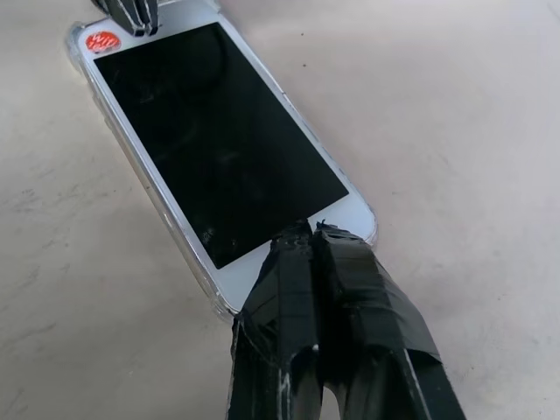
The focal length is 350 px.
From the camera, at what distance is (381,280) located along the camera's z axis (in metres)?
0.066

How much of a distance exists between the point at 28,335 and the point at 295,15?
0.459 feet

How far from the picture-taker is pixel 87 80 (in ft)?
0.370

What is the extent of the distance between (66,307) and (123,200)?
0.106ft

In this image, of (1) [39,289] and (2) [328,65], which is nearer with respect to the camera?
(1) [39,289]

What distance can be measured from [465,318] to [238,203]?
0.249 ft

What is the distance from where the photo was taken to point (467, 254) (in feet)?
0.361

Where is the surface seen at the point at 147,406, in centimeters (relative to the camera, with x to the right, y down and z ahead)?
(-3.1, 4.8, 8.3)

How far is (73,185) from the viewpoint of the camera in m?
0.101

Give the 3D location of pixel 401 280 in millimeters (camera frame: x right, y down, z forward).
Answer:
(38, 22, 104)

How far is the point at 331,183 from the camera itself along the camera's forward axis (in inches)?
4.32

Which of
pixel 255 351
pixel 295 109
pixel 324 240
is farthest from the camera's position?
pixel 295 109

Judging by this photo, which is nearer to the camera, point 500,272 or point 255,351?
point 255,351

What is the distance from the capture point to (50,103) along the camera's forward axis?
0.359 feet

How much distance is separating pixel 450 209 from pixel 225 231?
0.247 feet

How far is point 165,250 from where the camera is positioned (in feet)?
0.319

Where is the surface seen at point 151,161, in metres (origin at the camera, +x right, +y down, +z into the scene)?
(-0.037, -0.014, 0.103)

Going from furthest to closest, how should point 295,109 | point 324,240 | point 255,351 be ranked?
point 295,109
point 324,240
point 255,351

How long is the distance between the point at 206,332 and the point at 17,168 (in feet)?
0.243

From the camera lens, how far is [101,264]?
3.71 inches

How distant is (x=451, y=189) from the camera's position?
0.119 metres

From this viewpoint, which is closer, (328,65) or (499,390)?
(499,390)

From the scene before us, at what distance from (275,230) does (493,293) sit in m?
0.071
